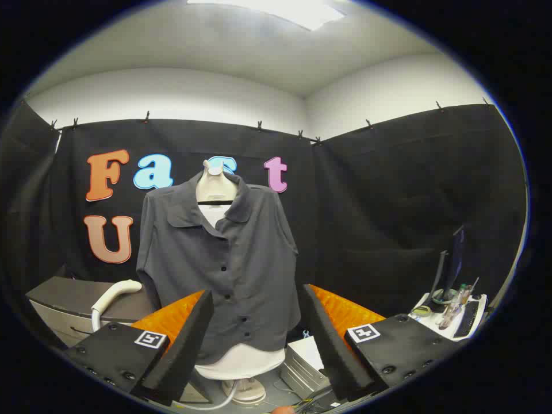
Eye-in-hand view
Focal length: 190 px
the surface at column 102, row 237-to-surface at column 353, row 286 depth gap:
512 mm.
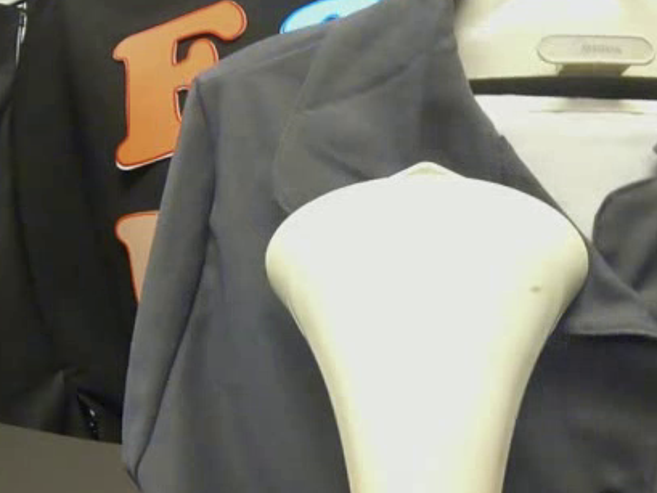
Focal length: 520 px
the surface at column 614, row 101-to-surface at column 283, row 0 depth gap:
673 mm.
